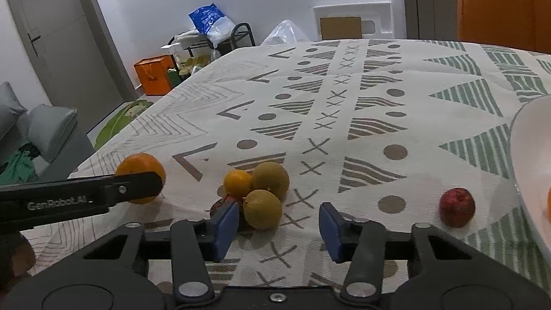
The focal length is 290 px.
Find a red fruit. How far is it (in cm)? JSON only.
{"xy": [457, 206], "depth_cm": 14.2}
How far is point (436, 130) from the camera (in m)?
0.214
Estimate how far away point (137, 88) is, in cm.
257.2
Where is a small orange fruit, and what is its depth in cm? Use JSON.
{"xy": [236, 182], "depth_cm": 20.3}
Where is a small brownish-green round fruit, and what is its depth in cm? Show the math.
Pixel: (270, 177)
Endpoints: (253, 171), (289, 185)
Size in pixels = sqrt((289 - 253)^2 + (185 - 171)^2) = 39 px
Actual size ≈ 2.7 cm
Depth = focal length * actual size / size in pixels = 290 * 2.7 / 39 = 20.1 cm
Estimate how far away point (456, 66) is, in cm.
28.9
